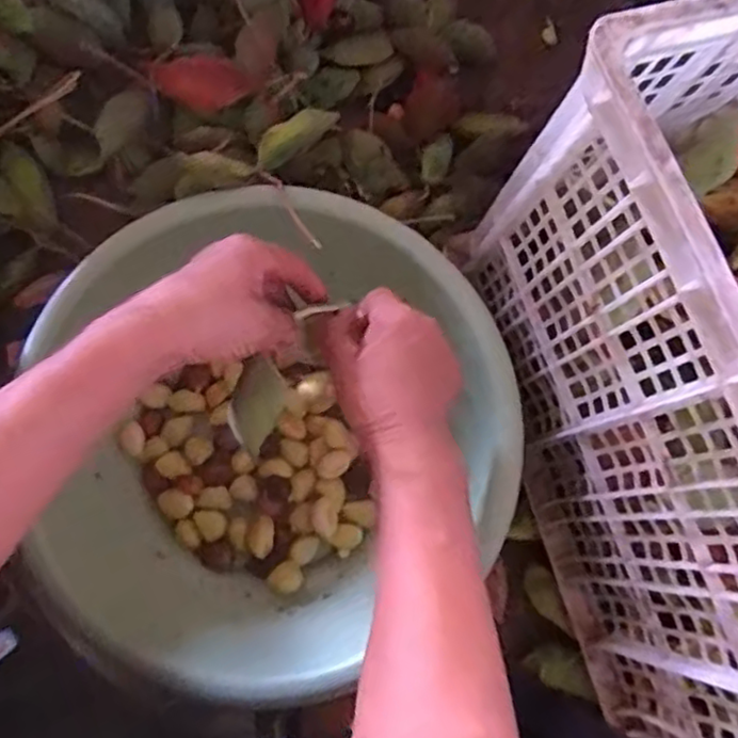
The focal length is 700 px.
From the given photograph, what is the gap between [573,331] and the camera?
0.494m

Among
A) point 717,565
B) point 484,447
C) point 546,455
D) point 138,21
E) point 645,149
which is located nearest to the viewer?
point 645,149

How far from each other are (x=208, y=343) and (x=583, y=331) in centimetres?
25.7

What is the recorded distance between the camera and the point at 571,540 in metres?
0.586

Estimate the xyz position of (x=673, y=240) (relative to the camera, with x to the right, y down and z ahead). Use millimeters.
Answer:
(152, -66, 369)

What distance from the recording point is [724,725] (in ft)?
1.533

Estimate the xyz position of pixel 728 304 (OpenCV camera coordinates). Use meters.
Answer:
(0.166, -0.032, 0.345)

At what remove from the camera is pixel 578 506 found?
557 millimetres

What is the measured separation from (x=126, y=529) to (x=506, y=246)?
0.390 m

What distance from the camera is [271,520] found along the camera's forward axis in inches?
22.80

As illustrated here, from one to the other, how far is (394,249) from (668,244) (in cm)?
22.8

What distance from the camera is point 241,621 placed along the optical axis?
0.552 m

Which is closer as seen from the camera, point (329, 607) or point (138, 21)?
point (329, 607)

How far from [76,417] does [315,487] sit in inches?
11.93

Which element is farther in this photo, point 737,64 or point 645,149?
point 737,64

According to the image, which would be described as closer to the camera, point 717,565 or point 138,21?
point 717,565

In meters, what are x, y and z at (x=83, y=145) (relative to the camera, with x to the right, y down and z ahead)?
(-0.269, -0.211, 0.622)

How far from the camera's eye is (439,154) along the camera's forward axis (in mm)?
659

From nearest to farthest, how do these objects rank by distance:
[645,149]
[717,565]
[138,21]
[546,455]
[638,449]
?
[645,149]
[717,565]
[638,449]
[546,455]
[138,21]

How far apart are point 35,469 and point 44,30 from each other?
478 mm

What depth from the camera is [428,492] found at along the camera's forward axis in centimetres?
37.4

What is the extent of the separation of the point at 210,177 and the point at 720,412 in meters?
0.388

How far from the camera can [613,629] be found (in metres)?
0.567
